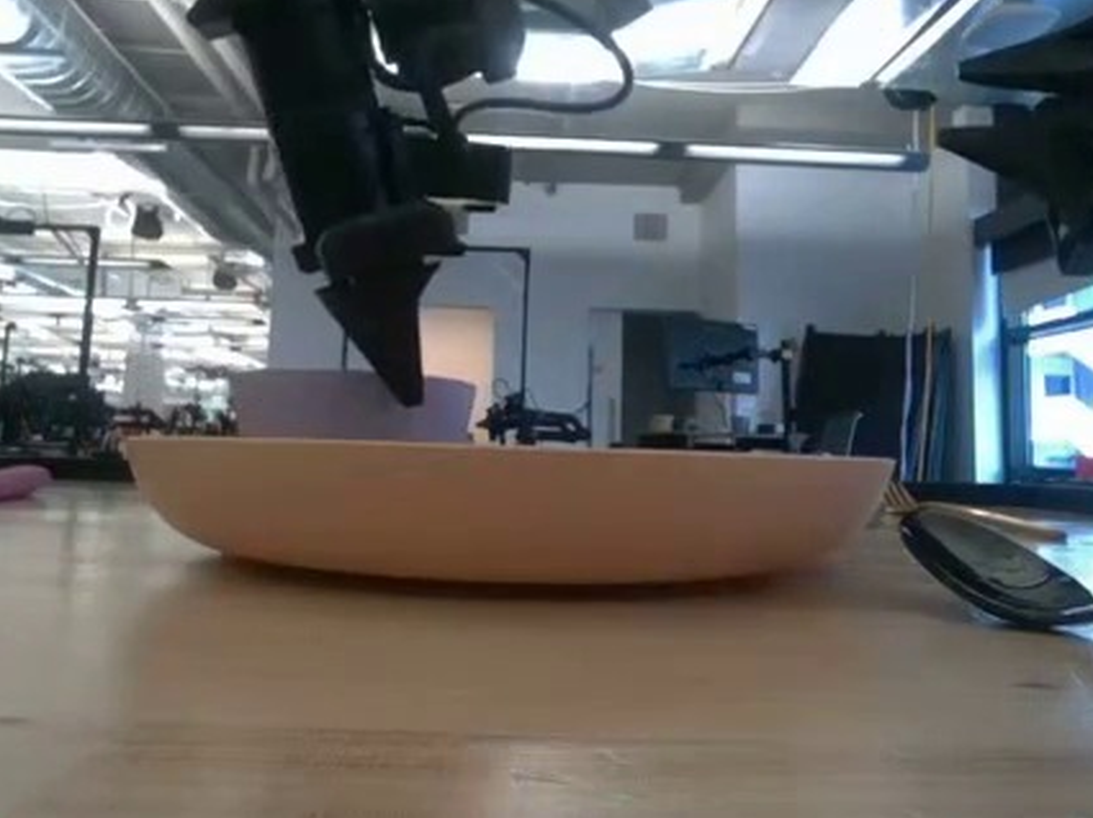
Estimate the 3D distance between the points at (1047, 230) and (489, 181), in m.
0.313
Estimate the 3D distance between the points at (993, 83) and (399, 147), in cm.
27.9
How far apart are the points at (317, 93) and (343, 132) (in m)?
0.020
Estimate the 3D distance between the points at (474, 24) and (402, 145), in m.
0.065
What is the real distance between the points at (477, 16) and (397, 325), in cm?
15.2
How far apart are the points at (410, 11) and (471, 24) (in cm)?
2.9
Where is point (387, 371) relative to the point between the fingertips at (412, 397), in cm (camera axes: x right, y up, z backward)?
-1.1, 1.4, 1.7
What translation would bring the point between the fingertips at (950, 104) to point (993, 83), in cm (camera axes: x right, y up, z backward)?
0.8, 0.2, 2.4
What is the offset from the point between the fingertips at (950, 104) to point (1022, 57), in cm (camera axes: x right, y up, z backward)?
1.7, 1.2, 3.0
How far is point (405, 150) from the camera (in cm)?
40.3
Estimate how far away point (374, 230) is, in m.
0.338
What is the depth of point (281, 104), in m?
0.391
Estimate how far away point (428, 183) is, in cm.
40.9
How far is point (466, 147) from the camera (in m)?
0.414
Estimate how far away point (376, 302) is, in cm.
42.0
